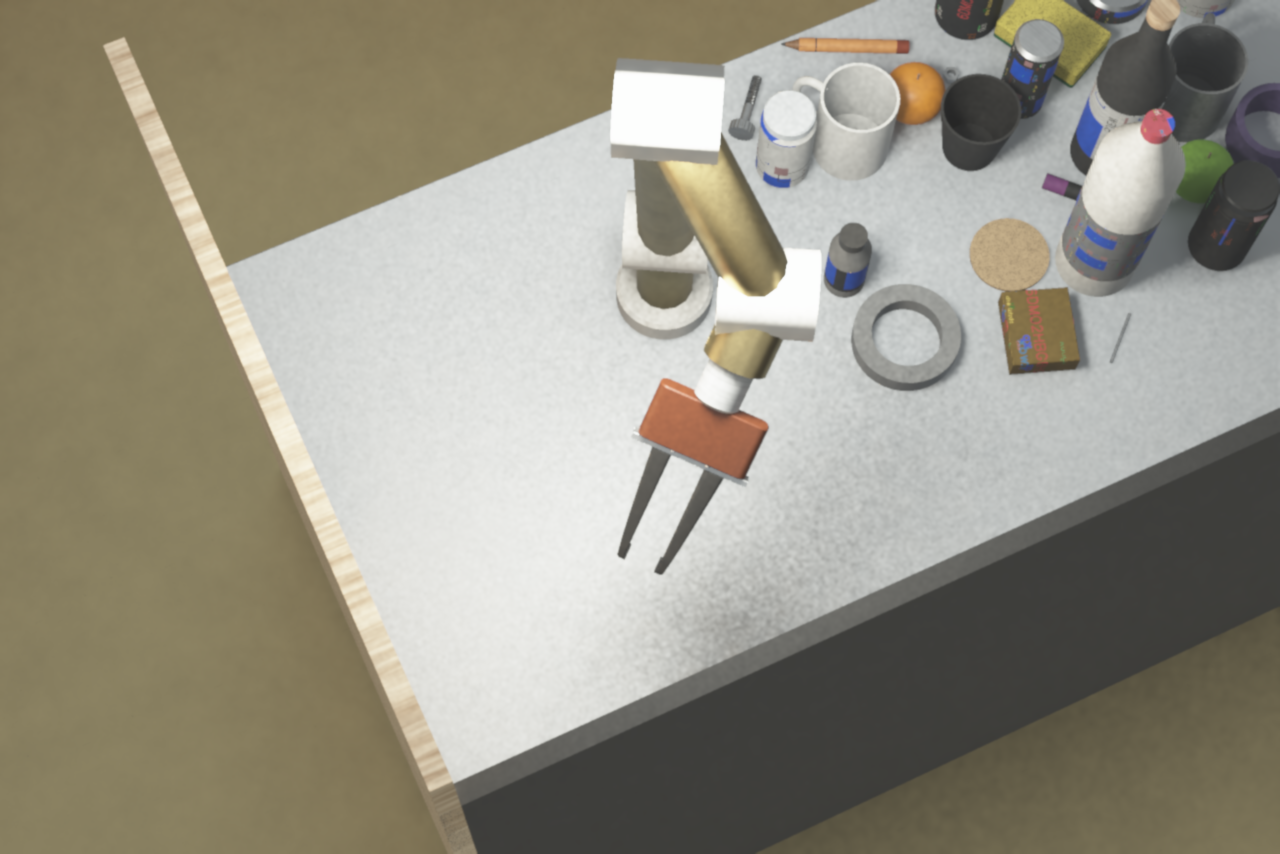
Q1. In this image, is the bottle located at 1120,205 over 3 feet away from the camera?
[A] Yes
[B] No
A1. A

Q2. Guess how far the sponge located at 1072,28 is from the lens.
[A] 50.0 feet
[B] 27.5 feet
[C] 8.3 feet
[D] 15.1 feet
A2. C

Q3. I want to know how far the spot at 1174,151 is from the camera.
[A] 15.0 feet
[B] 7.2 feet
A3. B

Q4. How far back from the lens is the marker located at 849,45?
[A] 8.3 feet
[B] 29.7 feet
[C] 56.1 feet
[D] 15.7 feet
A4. A

